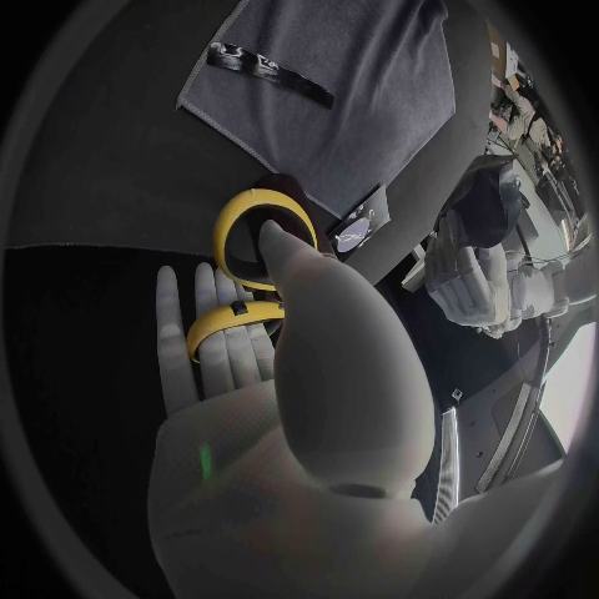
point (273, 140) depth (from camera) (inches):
5.9
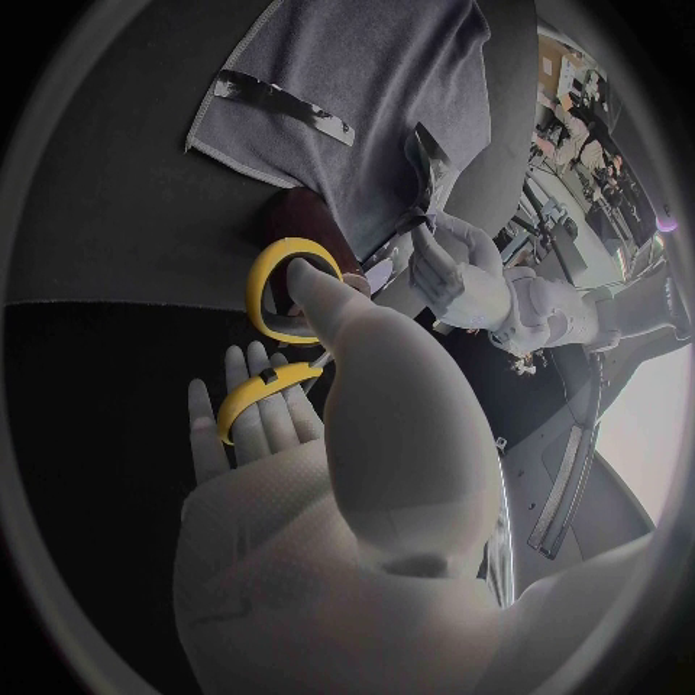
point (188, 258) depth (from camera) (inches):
6.2
